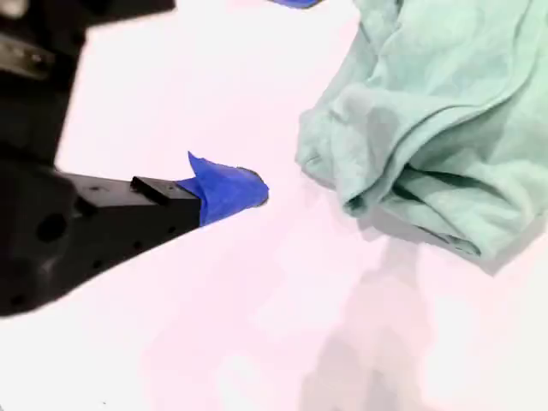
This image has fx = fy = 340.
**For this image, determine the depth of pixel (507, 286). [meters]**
approximately 0.129 meters

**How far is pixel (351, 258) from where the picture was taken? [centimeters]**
approximately 17.0 centimeters

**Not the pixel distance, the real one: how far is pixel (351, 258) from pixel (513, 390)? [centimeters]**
approximately 8.0 centimeters

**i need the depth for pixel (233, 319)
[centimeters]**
approximately 20.8 centimeters

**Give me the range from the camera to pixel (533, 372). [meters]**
approximately 0.121 meters

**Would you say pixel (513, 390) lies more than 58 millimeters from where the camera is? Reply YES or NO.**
YES

